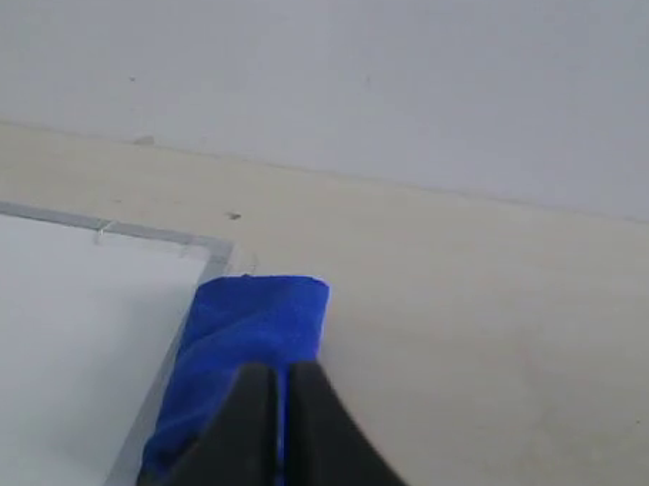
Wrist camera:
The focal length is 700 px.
[request] Quick one: the surface at (574, 262) or the blue cloth at (250, 331), which is farther out from the camera?
[reply] My answer is the surface at (574, 262).
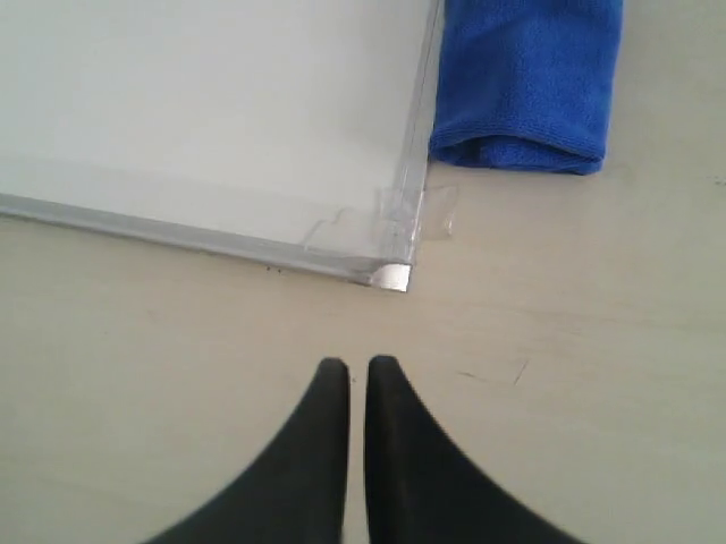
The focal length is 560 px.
[request] Quick one: the cloth at (528, 78) or the surface at (134, 424), which is farther out from the camera?
[reply] My answer is the surface at (134, 424).
